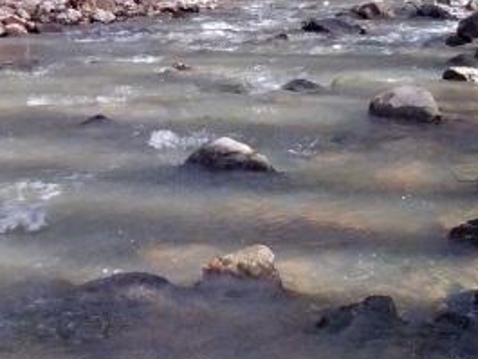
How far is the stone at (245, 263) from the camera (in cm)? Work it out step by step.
Edges: (202, 267), (278, 269)
Physical size ≈ 34.8 cm
Apparent size = √((278 - 202)² + (269 - 267)²) = 76 px
Focal length ≈ 1010 px
Depth = focal length × physical size / apparent size = 1010 × 34.8 / 76 = 462.5 cm
